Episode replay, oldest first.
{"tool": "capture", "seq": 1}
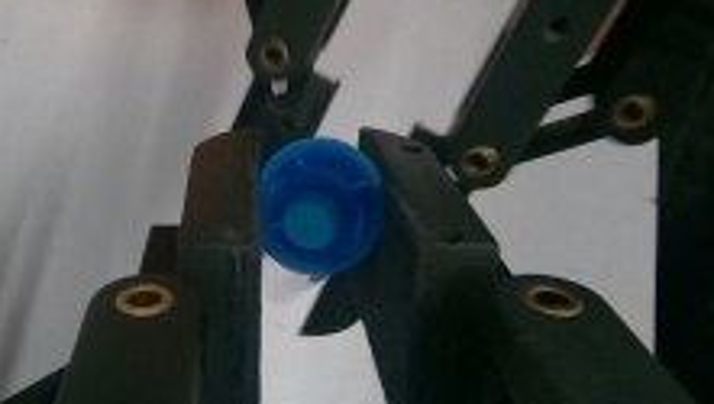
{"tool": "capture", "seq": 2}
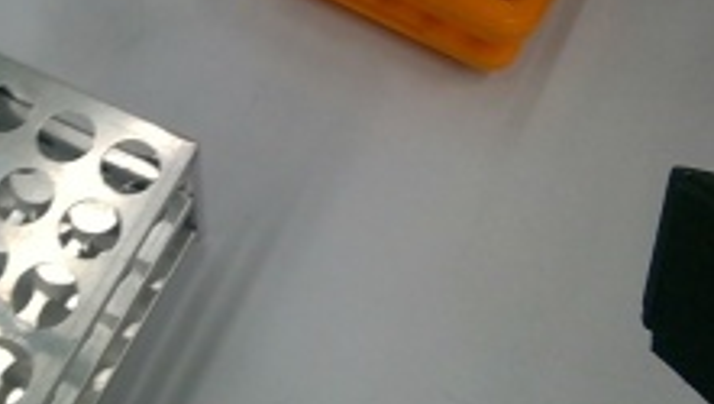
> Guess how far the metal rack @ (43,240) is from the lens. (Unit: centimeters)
roughly 19.6 cm
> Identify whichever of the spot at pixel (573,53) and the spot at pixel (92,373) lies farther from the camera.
the spot at pixel (573,53)
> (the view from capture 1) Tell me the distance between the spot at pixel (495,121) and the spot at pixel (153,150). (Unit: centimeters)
roughly 16.7 cm
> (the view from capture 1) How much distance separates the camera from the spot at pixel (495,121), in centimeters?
roughly 11.3 cm
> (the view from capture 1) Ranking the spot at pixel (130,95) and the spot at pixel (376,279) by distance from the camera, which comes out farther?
the spot at pixel (130,95)
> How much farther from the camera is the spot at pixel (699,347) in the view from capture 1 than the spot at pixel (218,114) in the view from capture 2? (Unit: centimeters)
11.6 cm
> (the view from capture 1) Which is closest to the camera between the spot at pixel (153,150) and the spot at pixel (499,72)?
the spot at pixel (499,72)
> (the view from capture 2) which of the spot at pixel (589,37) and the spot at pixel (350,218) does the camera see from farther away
the spot at pixel (589,37)
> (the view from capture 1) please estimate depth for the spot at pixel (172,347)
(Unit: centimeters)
roughly 6.6 cm
